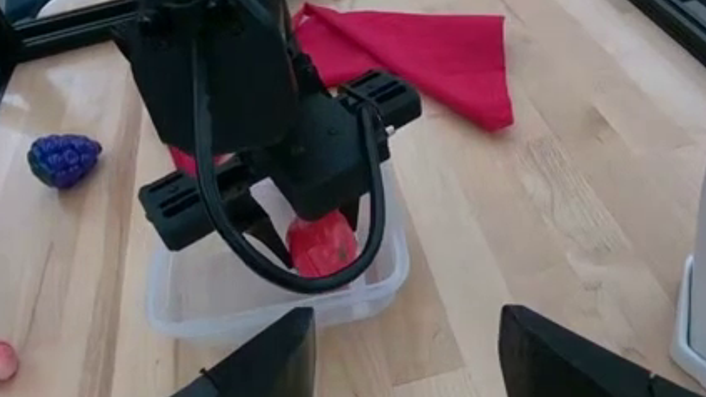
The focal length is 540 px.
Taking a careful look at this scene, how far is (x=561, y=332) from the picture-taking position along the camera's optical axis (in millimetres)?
87

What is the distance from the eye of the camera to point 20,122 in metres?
0.61

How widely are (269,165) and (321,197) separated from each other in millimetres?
33

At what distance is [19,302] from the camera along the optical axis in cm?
42.3

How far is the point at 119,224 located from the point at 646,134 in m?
0.46

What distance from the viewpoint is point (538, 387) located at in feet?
0.28

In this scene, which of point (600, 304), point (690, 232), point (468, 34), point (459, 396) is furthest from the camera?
point (468, 34)

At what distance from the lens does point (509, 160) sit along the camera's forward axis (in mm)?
451

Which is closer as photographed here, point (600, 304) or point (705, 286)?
point (705, 286)

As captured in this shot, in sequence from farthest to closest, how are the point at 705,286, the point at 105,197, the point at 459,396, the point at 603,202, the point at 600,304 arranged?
the point at 105,197 → the point at 603,202 → the point at 600,304 → the point at 459,396 → the point at 705,286

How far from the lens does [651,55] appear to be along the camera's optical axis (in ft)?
1.70

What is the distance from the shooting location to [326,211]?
0.29m

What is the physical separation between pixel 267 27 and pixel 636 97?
0.40 m

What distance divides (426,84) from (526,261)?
21.8 centimetres

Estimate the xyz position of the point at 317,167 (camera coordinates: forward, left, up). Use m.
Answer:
(0.274, 0.018, 0.015)

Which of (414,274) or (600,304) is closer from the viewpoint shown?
(600,304)

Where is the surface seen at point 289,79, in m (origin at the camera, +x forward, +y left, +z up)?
(0.211, 0.025, 0.046)

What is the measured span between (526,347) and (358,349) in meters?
0.28

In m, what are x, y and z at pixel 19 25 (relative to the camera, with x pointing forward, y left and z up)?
(0.730, 0.449, 0.231)

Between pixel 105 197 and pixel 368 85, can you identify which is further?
pixel 105 197

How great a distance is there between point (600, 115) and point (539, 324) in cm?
43.4

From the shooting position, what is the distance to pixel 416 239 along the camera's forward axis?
0.41 metres

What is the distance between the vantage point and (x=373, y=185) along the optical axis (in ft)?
0.88
